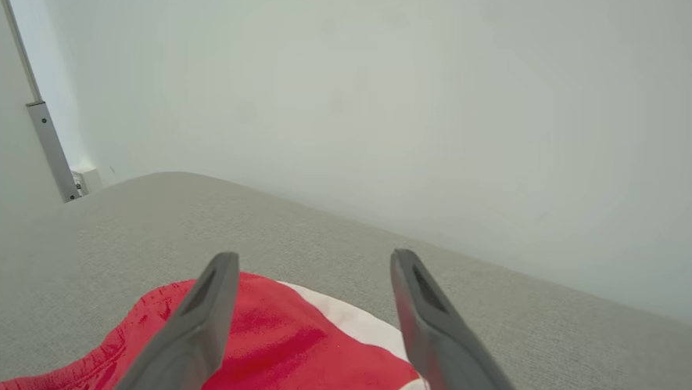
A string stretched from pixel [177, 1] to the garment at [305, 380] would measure 715 mm.
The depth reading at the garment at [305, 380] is 230 mm.
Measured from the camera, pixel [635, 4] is 391 mm away.
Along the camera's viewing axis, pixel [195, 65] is 734 mm out.
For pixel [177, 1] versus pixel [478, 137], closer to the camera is pixel [478, 137].
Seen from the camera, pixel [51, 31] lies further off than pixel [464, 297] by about 632 mm.
